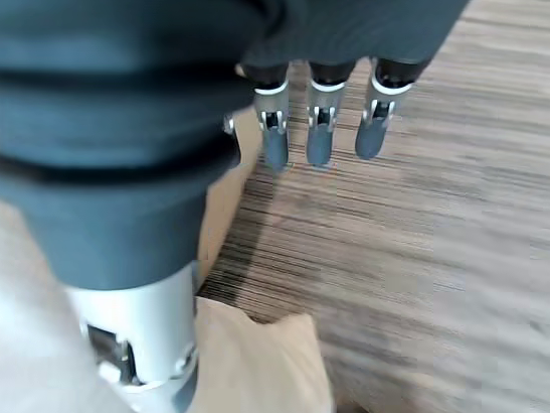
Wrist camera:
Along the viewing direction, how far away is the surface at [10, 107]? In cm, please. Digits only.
4.3
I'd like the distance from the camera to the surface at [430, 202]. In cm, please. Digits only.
51.8
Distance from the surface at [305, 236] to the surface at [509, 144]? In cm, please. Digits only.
38.4
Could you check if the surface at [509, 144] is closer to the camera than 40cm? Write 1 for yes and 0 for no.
0
